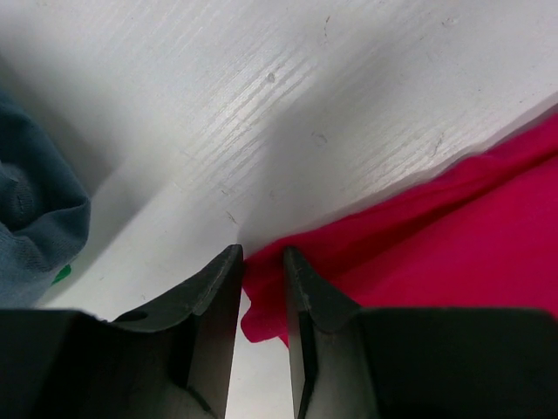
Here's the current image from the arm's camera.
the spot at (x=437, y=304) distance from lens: 15.1 centimeters.
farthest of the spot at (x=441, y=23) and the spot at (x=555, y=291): The spot at (x=555, y=291).
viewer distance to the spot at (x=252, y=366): 18.1 centimeters.
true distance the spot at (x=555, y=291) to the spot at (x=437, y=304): 4.7 centimeters.
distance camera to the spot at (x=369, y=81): 11.8 centimeters.
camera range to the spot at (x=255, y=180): 14.0 centimeters.
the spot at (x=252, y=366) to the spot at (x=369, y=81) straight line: 14.9 centimeters.
